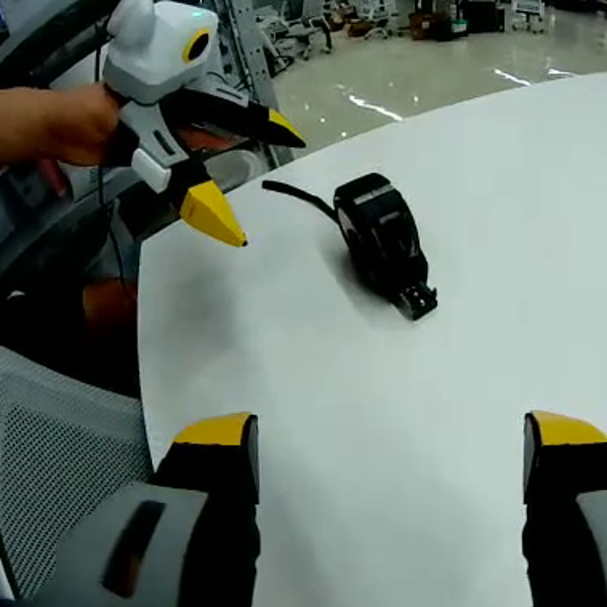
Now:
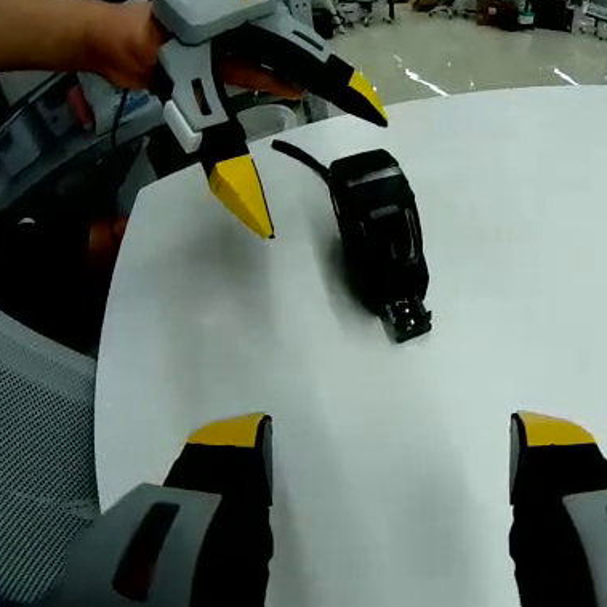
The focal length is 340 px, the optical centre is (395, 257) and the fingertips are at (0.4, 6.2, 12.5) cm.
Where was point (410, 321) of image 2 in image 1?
[420, 301]
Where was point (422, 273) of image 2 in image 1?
[421, 261]
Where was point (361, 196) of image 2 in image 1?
[369, 209]
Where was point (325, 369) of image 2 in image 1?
[359, 353]
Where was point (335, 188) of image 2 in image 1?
[343, 207]
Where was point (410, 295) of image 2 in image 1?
[416, 281]
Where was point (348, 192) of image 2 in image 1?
[357, 209]
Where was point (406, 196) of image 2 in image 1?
[401, 204]
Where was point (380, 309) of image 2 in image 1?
[394, 297]
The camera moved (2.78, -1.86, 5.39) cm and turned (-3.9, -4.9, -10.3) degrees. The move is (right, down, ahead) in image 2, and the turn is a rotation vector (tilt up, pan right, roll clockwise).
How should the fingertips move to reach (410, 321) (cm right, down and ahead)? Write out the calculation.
Same point in image 1: (420, 301)
Lens distortion: small
Without the rotation = (420, 301) rotated by (3.9, 4.9, 10.3) degrees = (443, 284)
Disparity in y = 284 - 321 = -37 px
Pixels from centre = 284 - 257 = 27 px
Depth = (focal length * move down - pixels from centre * move ahead) / disparity = (340 * (-1.86) - 27 * 5.39) / (-37) = (-632.4 - 145.53) / (-37) = -777.93 / (-37) = 21.0 cm
Right of the camera = (x - centre x) * depth / focal length = (410 - 395) * 21.0 / 340 = 0.9 cm
Down from the camera = (y - centre y) * depth / focal length = (321 - 257) * 21.0 / 340 = 4.0 cm
From the fingertips = (right, down, depth) - fingertips = (0.9, 4.0, 21.0) - (0.4, 6.2, 12.5) = (0.5, -2.2, 8.5) cm
If I closed now, would that point be between the fingertips? no
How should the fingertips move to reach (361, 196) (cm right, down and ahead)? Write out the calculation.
Same point in image 1: (369, 209)
Lens distortion: small
Without the rotation = (369, 209) rotated by (3.9, 4.9, 10.3) degrees = (409, 184)
Disparity in x = 409 - 361 = 48 px
Pixels from centre = 409 - 395 = 14 px
Depth = (focal length * move right - pixels from centre * move ahead) / disparity = (340 * 2.78 - 14 * 5.39) / 48 = (945.2 - 75.46) / 48 = 869.74 / 48 = 18.1 cm
Right of the camera = (x - centre x) * depth / focal length = (361 - 395) * 18.1 / 340 = -1.8 cm
Down from the camera = (y - centre y) * depth / focal length = (196 - 257) * 18.1 / 340 = -3.2 cm
From the fingertips = (right, down, depth) - fingertips = (-1.8, -3.2, 18.1) - (0.4, 6.2, 12.5) = (-2.2, -9.4, 5.6) cm
If I closed now, would that point be between the fingertips? no
